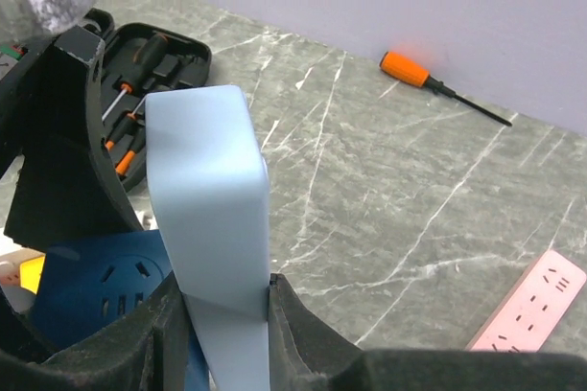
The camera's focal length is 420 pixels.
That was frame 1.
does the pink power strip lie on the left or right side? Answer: right
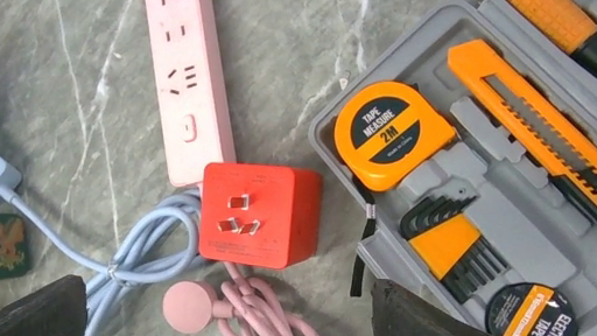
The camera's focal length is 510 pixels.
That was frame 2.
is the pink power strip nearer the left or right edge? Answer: left
